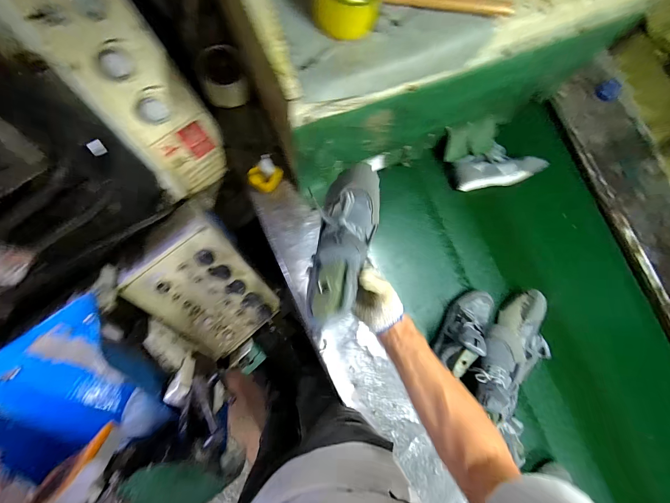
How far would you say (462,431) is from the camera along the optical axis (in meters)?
0.392

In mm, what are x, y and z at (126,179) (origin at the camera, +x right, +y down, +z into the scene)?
(-489, -168, 663)

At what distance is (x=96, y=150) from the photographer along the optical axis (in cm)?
60.0

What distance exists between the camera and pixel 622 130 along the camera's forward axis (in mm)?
886

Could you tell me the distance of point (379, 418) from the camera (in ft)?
2.379

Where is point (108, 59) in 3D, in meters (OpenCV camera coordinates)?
(-0.472, -0.399, 0.589)

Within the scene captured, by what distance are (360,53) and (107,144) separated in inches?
22.26

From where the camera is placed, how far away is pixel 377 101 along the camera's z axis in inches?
20.86

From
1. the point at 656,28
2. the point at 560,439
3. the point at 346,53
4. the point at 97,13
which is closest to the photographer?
the point at 346,53

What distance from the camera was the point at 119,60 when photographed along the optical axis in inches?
23.35

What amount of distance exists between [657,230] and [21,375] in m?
1.622

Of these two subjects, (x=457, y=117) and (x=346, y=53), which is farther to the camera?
(x=457, y=117)

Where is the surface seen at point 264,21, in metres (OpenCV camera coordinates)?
(-0.106, -0.346, 0.428)

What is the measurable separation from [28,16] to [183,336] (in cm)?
69.9

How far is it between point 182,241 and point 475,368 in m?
0.762

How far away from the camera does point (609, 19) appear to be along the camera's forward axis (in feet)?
1.961

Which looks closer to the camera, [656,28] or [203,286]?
[203,286]

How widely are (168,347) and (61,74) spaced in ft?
2.013

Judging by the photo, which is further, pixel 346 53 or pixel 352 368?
pixel 352 368

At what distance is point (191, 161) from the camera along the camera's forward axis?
2.499 ft

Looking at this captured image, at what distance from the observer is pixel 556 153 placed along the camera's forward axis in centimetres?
95.5

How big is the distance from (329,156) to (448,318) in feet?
1.799

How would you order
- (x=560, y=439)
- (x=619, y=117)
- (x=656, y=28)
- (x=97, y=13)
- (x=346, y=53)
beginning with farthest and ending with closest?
(x=656, y=28), (x=619, y=117), (x=560, y=439), (x=97, y=13), (x=346, y=53)
